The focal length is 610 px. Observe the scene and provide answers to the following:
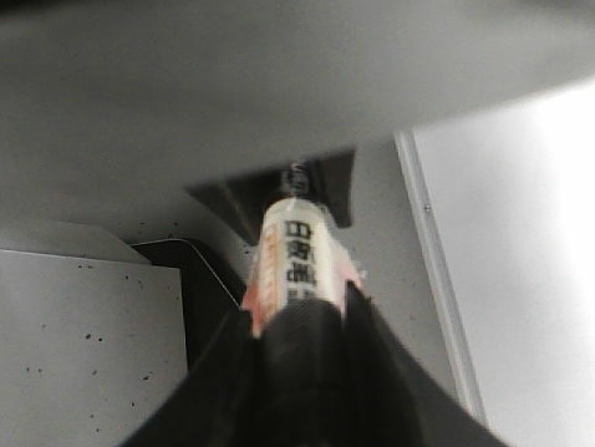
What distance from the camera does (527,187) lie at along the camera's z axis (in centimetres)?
35.3

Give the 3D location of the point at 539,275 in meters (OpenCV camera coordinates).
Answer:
(0.135, 0.029, 0.348)

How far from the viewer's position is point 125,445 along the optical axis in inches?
2.89

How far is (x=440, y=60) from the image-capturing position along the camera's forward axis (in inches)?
2.54

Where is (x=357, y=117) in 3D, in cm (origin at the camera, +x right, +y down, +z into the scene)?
(0.7, -1.2, 6.6)

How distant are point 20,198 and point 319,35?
38 mm

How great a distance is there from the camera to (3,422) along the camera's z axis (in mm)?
538

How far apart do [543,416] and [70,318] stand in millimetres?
482

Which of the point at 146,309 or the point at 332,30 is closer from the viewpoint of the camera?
the point at 332,30

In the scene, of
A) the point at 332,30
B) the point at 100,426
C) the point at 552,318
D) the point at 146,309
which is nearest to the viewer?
the point at 332,30

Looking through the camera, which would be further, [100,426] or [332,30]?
[100,426]

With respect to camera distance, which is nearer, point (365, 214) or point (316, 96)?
point (316, 96)

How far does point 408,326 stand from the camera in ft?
3.58

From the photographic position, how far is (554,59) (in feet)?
0.26

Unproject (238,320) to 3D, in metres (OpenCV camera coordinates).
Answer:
(-0.010, 0.017, 0.106)

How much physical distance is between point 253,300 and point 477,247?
27.8cm

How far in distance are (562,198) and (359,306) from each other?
0.26m

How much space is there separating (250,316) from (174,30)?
6.0cm

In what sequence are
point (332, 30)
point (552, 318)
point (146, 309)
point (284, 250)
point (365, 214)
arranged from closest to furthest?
point (332, 30)
point (284, 250)
point (552, 318)
point (146, 309)
point (365, 214)

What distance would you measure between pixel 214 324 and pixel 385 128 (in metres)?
0.94

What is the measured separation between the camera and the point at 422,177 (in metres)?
0.43

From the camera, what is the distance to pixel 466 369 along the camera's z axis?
1.299 ft

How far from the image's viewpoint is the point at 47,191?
69 millimetres
